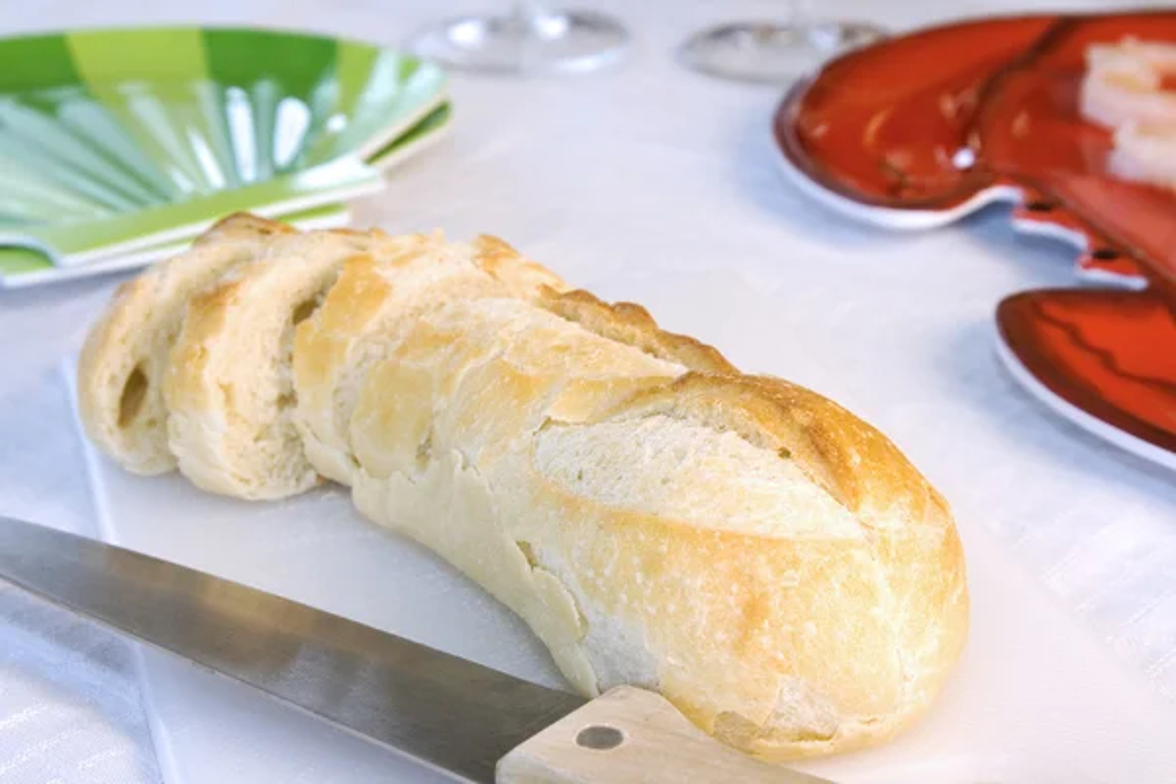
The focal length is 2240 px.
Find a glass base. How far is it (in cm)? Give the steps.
Position in the image: (524, 42)
Edges: (408, 46), (628, 40)
Apparent size = sqrt((628 - 408)^2 + (46 - 40)^2) = 220 px
Real size: about 8.3 cm
Distance from the camera = focal length * real size / apparent size = 2240 * 8.3 / 220 = 84.5 cm
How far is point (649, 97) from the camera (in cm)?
79.5
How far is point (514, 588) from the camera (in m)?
0.493
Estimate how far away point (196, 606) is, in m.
0.491
